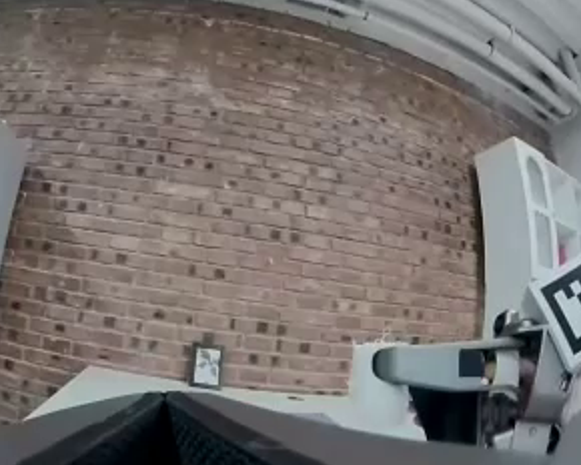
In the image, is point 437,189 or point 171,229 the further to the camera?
point 437,189

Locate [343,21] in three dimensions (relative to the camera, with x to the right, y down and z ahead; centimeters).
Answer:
(36.3, -111.5, 156.0)

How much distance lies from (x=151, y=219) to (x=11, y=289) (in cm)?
59.7

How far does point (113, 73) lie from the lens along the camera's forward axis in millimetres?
1057

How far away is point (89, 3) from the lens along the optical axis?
3.562 feet

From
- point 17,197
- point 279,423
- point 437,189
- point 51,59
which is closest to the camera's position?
point 279,423

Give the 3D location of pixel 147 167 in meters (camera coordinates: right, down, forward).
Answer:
(-0.517, -0.256, 1.035)

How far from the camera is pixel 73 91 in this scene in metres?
0.971

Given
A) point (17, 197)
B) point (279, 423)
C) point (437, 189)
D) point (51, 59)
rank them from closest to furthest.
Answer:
point (279, 423)
point (17, 197)
point (51, 59)
point (437, 189)

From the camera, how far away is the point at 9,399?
0.657 metres

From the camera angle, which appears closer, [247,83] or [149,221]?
[149,221]

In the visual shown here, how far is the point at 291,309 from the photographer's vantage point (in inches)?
45.32

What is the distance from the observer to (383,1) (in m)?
1.413

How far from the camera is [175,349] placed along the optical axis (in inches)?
37.50

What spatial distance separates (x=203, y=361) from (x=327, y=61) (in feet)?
4.850

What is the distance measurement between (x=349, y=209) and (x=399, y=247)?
0.288 meters

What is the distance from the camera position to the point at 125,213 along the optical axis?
96.9cm

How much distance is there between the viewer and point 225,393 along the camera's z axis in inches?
36.90

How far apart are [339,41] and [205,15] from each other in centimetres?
70.7

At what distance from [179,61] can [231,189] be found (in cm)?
64.3

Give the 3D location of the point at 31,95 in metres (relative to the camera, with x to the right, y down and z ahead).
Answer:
(-1.024, -0.628, 0.892)

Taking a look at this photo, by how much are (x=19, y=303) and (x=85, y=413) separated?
3.651 feet
